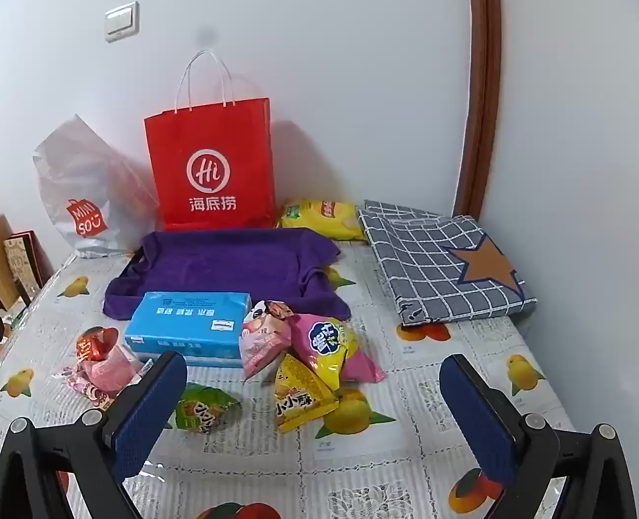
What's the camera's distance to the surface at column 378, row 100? 0.580 metres
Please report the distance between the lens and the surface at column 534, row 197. 0.458 metres
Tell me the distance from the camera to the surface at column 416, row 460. 0.248 metres
